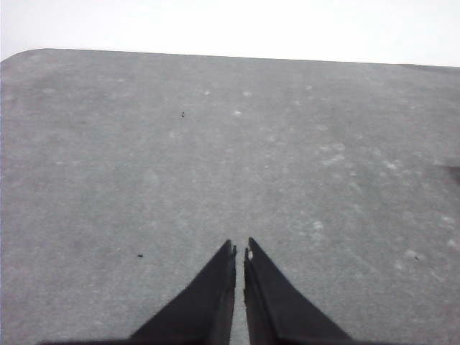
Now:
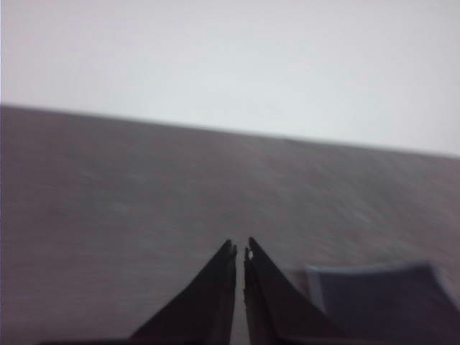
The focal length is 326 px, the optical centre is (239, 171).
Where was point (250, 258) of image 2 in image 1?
on the gripper
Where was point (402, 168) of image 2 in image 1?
out of view
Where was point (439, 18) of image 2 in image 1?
out of view
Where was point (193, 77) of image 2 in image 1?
out of view
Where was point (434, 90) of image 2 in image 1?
out of view
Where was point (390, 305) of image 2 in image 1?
out of view
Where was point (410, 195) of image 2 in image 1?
out of view
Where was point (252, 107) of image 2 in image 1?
[351, 22]
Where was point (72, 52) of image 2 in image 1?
out of view
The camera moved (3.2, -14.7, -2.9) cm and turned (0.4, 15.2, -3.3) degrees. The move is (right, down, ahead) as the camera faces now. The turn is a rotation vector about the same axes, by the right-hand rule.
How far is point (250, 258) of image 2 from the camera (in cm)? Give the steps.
In image 1: it moves with the camera, so can't triangulate
Estimated depth ≈ 10.7 cm
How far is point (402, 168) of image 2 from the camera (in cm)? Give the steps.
In image 1: out of view, so can't triangulate
Estimated depth ≈ 87.0 cm
